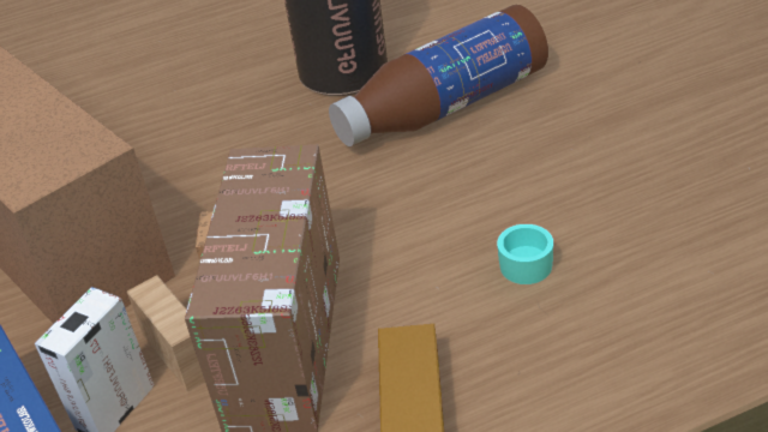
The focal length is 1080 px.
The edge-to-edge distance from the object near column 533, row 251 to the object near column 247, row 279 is 9.3 centimetres.
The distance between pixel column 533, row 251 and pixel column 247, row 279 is 18.8 centimetres.
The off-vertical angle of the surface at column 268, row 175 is 90 degrees.
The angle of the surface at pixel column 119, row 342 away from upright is 0 degrees.
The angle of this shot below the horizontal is 40 degrees.
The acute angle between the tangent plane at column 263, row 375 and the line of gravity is 0 degrees.
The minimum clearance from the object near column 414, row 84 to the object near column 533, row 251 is 12.1 centimetres.
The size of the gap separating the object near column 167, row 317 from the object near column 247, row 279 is 1.0 centimetres.
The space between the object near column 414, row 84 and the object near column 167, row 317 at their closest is 16.6 centimetres.
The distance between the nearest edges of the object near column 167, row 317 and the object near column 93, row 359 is 1.2 centimetres.
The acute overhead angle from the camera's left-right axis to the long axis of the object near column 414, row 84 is 34 degrees.
